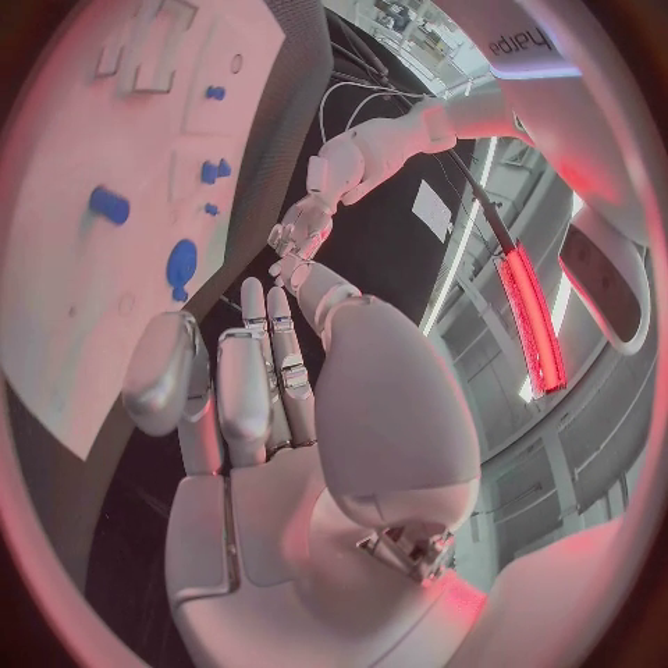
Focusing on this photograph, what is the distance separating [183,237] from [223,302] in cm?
78.1

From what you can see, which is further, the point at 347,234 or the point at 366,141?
the point at 347,234

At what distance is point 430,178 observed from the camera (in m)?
0.896

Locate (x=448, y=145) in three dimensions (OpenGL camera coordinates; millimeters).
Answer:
(298, 367, -310)

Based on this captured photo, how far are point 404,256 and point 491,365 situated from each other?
226.3cm

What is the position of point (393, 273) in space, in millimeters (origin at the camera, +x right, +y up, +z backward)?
(383, 275, -1023)

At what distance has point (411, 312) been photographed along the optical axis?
1.098 m

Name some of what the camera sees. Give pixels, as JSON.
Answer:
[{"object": "board", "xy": [84, 350]}]

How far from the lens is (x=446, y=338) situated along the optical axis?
2805mm

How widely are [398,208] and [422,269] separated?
330 millimetres

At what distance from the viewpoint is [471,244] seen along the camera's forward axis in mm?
2504

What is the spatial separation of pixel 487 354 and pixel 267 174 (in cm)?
307.2

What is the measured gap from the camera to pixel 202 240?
265 millimetres

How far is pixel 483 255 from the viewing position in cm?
234.4

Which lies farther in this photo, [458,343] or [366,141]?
[458,343]

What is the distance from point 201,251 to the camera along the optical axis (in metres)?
0.277

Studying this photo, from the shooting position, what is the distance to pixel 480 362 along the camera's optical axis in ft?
7.202

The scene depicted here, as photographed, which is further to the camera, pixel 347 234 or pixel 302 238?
pixel 347 234
